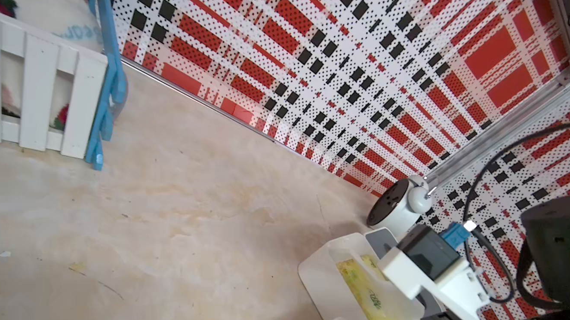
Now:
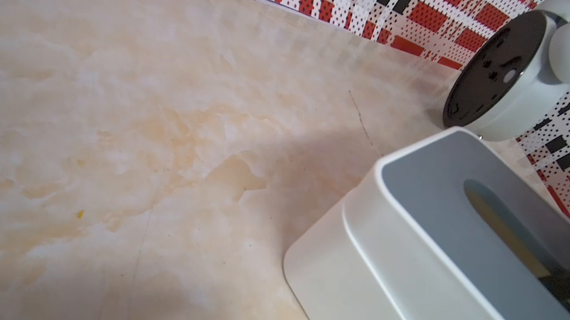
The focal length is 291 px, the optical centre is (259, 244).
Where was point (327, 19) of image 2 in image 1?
[309, 158]
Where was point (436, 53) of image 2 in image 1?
[370, 187]
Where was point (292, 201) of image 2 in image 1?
[285, 233]
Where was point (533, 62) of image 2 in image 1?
[402, 200]
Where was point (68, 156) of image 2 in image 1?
[206, 191]
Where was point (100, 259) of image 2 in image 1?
[217, 228]
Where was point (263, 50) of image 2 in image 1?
[277, 167]
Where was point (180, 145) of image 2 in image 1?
[243, 198]
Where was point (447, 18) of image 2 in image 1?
[375, 171]
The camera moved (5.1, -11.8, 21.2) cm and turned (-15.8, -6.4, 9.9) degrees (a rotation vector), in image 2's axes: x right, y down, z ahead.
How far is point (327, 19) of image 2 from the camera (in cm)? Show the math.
Same point in image 1: (309, 158)
Lens distortion: small, but non-square pixels can throw off triangulation
Estimated depth ≈ 37.5 cm
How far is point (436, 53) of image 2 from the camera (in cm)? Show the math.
Same point in image 1: (370, 187)
Lens distortion: small, but non-square pixels can throw off triangulation
Estimated depth ≈ 47.2 cm
